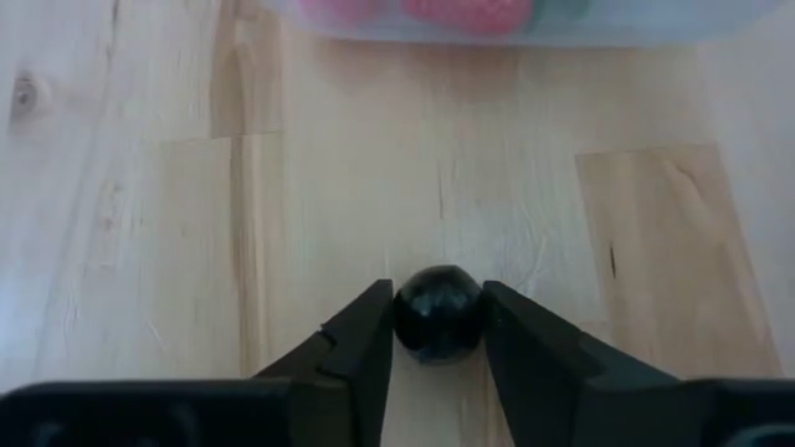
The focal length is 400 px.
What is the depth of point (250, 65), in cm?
13.1
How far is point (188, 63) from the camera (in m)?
0.131
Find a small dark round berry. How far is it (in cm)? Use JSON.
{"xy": [437, 316], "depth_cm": 9.8}
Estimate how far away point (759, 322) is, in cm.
11.1
